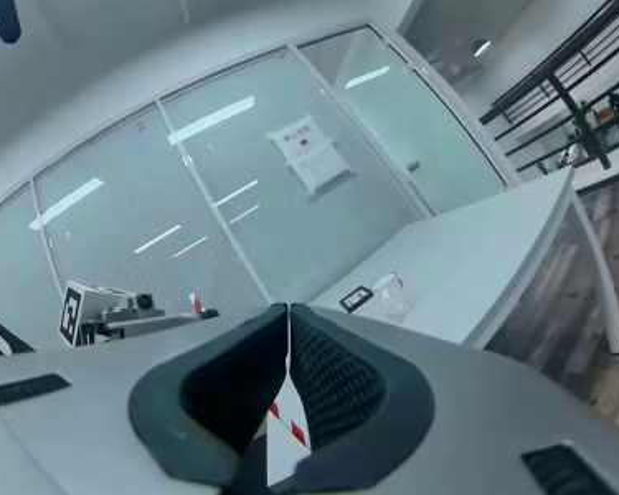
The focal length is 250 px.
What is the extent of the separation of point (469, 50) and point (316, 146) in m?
5.547

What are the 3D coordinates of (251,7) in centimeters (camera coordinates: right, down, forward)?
(-48.9, -209.1, 151.1)

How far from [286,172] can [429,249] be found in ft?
3.075

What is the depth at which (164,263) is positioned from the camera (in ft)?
4.238

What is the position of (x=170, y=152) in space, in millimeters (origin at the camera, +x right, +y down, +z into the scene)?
(-869, -560, 1333)

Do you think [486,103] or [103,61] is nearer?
[103,61]

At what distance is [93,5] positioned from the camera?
0.931 meters

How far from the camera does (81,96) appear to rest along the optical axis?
1.203 m

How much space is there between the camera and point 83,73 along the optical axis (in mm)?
1203

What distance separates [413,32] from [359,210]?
422.4 cm

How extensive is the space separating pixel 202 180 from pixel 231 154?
0.812 feet

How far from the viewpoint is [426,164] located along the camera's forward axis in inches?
67.64

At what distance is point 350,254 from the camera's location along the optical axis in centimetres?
149.6

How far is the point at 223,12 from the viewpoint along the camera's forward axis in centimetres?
146.0

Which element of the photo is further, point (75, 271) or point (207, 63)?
point (207, 63)

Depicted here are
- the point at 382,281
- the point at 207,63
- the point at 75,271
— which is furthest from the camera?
the point at 207,63

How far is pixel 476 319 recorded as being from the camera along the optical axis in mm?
435
